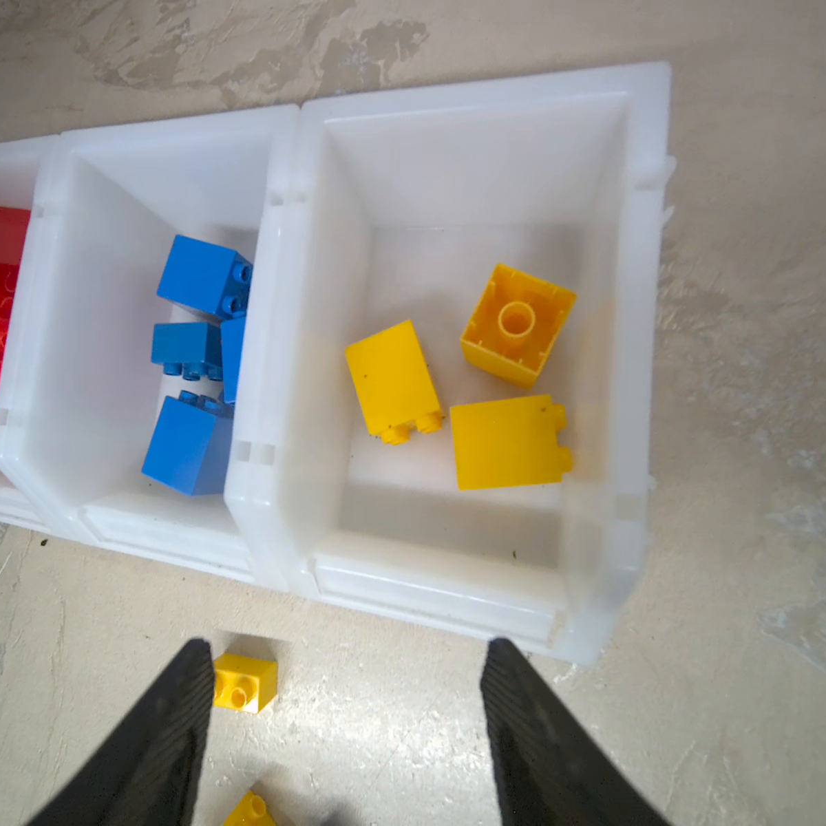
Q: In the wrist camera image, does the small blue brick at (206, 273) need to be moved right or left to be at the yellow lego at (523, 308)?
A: right
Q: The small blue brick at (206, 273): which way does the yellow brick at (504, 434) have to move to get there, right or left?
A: left
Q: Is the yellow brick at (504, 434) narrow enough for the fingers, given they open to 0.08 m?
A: yep
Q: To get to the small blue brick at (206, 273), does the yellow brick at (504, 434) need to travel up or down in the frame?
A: up
